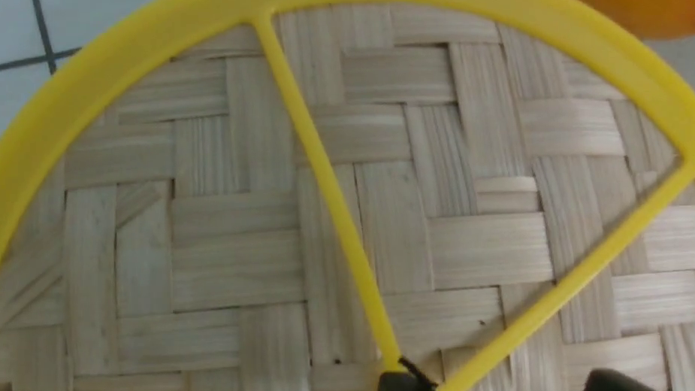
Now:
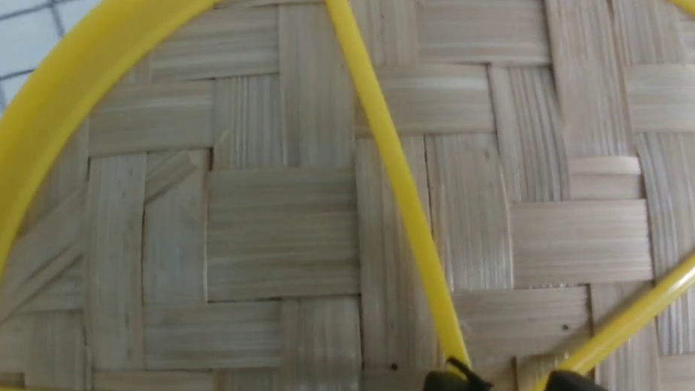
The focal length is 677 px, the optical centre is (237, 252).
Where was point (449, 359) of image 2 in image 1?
moved
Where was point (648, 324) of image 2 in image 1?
moved
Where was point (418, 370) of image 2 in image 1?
moved
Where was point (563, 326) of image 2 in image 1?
moved
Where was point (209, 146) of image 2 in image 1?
moved
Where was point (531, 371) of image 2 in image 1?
moved
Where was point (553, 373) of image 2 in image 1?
on the gripper
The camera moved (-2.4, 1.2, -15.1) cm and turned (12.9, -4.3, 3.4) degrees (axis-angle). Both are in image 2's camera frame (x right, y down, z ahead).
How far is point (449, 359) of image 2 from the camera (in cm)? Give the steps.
Same point in image 1: it moved, so can't triangulate
Estimated depth ≈ 12.5 cm
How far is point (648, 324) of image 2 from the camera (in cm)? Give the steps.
Same point in image 1: it moved, so can't triangulate
Estimated depth ≈ 12.9 cm
